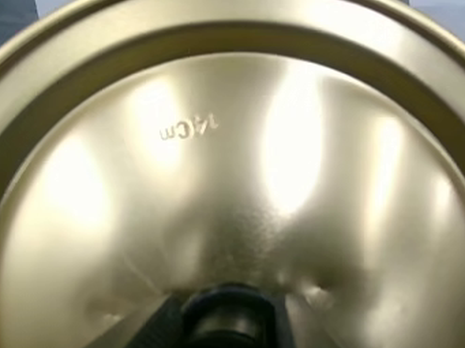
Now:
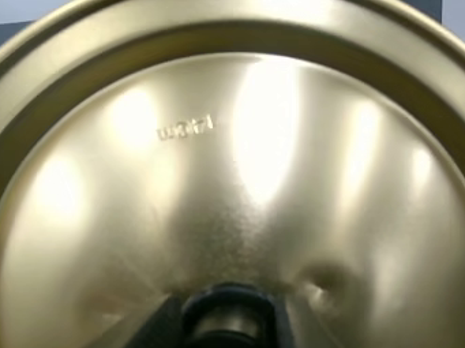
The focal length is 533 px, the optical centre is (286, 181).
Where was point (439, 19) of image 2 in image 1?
out of view
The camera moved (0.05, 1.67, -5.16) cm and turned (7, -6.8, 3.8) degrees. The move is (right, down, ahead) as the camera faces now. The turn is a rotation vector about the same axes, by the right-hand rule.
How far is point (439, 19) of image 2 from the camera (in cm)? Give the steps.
In image 1: out of view, so can't triangulate
Depth: about 49.9 cm
